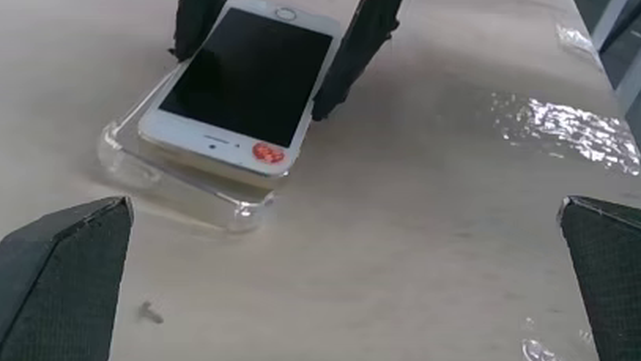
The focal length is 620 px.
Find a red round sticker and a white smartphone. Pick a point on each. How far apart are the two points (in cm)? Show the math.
Red round sticker: at (270, 155), depth ~ 21.6 cm
White smartphone: at (232, 111), depth ~ 23.0 cm
Difference across the image ~ 2.2 cm
Depth difference = 23.0 - 21.6 = 1.4 cm
Total distance = sqrt(difference across the image**2 + depth difference**2) = sqrt(2.2**2 + 1.4**2) = 2.6 cm
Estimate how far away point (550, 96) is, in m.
0.302
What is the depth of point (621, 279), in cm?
8.3
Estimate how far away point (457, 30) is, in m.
0.339
